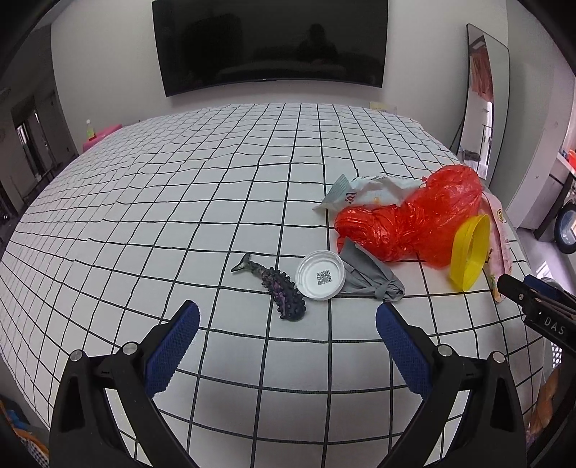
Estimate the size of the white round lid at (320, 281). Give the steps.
Real size ≈ 4.1 cm
Opposite edges: (320, 250), (320, 300)
Size in pixels = 300 - 250 = 50 px
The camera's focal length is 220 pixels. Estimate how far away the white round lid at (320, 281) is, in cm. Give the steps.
Distance from the camera = focal length × real size / size in pixels = 220 × 4.1 / 50 = 18.0 cm
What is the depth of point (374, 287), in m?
0.163
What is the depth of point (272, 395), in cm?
12.1
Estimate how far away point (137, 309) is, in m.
0.162
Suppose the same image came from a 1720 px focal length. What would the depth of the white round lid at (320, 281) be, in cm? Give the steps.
Distance from the camera = focal length × real size / size in pixels = 1720 × 4.1 / 50 = 141.0 cm
